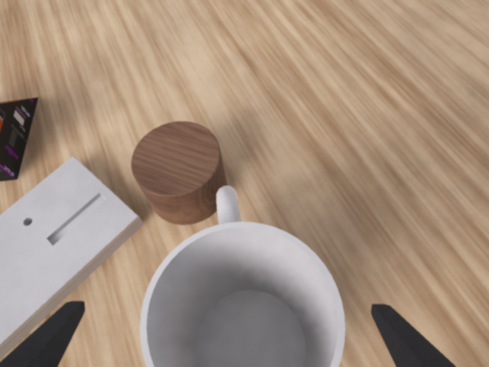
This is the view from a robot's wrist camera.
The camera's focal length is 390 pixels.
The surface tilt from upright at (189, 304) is 7°.
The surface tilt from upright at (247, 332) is 90°.
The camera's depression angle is 59°.
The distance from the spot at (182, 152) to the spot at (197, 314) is 9.1 cm.
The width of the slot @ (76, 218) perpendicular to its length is 0.8 cm.
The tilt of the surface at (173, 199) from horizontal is 89°.
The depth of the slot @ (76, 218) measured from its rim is 0.4 cm.
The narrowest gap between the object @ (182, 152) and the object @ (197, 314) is 1.5 cm.
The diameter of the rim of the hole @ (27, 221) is 0.6 cm.
